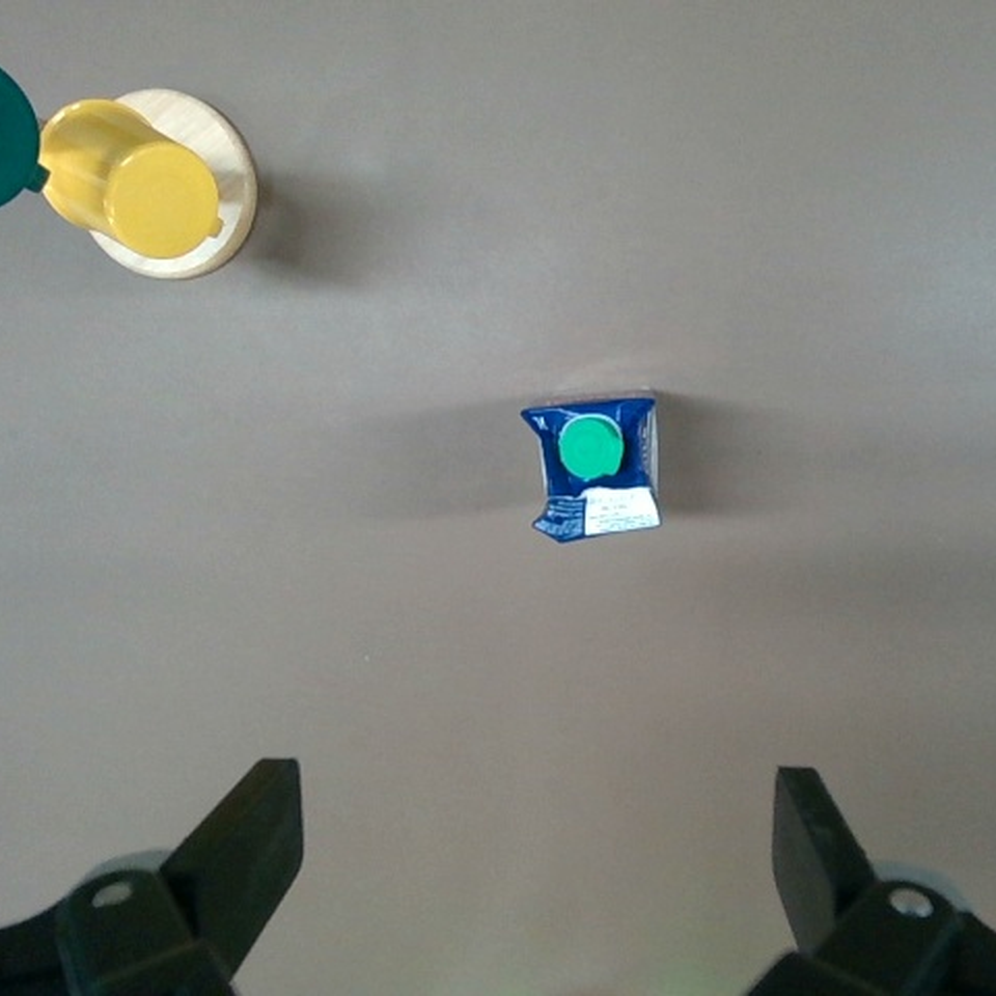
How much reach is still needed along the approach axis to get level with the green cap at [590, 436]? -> I'd say 10.0 inches.
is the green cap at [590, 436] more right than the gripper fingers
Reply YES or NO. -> YES.
